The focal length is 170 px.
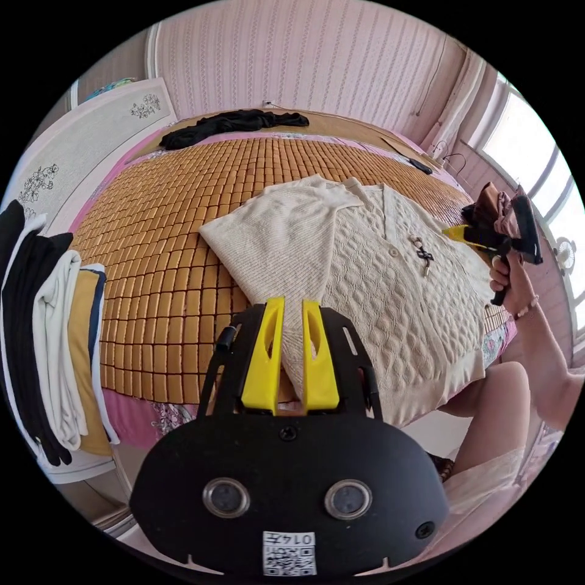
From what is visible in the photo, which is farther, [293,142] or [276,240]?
[293,142]

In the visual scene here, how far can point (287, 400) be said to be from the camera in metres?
0.209

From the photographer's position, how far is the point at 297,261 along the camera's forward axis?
11.42 inches

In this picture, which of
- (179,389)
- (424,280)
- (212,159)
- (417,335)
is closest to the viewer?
(179,389)

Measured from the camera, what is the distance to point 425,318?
0.269 meters

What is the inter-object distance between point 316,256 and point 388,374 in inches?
9.06

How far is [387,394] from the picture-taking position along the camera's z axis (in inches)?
8.30

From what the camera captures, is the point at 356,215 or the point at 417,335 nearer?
the point at 417,335

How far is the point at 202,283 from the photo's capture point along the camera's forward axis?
0.891 ft

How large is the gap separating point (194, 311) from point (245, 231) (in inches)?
6.84

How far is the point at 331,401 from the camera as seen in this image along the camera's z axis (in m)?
0.059

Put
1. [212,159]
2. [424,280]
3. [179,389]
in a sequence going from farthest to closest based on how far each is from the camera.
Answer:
[212,159]
[424,280]
[179,389]

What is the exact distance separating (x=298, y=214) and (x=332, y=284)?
0.177 meters

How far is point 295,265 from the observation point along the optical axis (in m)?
0.286

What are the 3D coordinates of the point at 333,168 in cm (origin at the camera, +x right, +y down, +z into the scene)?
(13.9, -43.2, 49.8)

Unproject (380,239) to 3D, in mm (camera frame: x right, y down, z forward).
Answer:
(197, -119, 346)

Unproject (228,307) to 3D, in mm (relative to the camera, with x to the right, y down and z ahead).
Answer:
(-101, 23, 258)

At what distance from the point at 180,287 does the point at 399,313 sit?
385 millimetres

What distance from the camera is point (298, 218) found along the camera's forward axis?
0.342m

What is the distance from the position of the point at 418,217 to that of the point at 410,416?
1.804ft

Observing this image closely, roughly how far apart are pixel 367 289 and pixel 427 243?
290mm

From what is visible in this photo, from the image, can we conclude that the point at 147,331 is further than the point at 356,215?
No

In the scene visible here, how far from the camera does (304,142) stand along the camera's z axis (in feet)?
1.961
